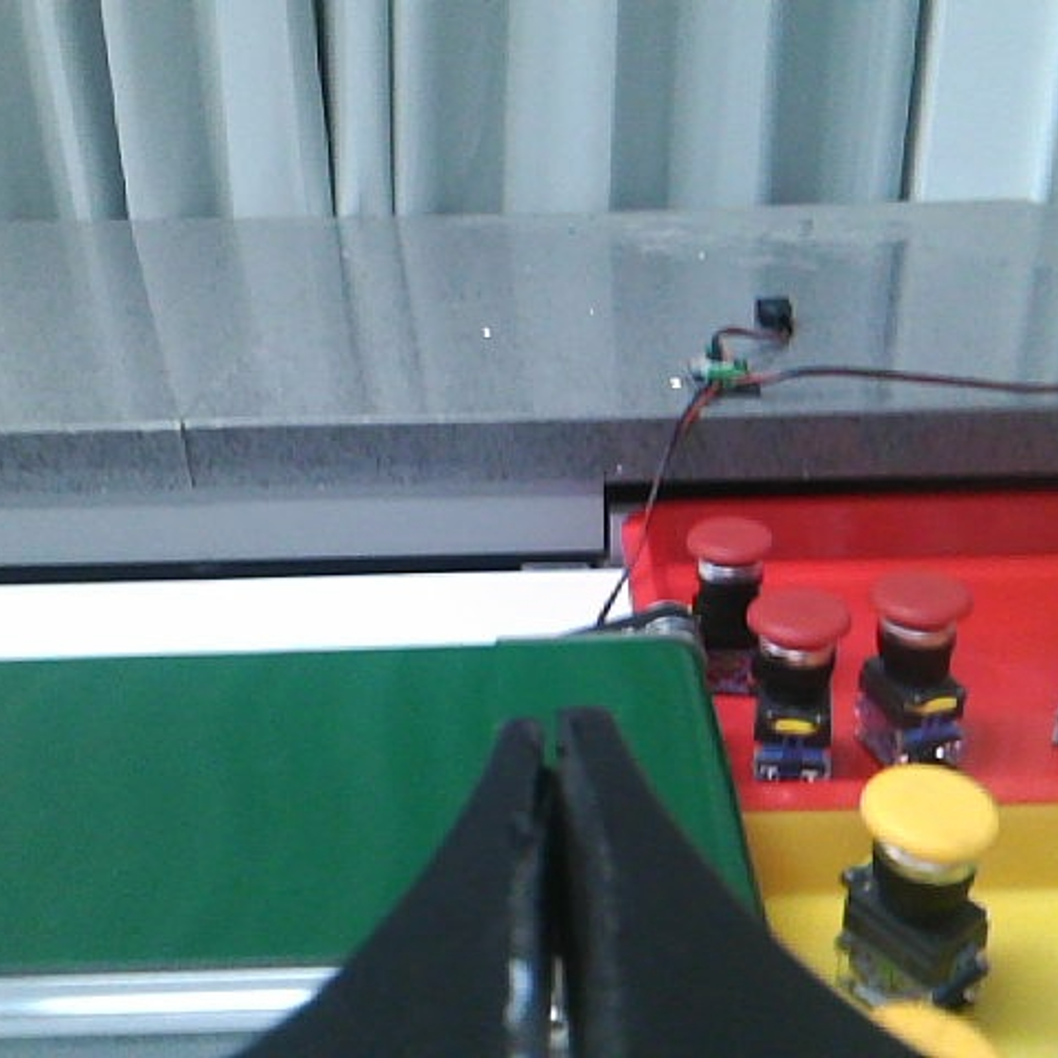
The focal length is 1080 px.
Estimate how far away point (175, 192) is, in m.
1.15
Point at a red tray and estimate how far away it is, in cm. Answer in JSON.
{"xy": [1023, 549], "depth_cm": 59.7}
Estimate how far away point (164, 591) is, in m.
0.60
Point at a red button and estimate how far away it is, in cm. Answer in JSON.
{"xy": [799, 618], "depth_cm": 40.4}
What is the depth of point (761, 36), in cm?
107.7
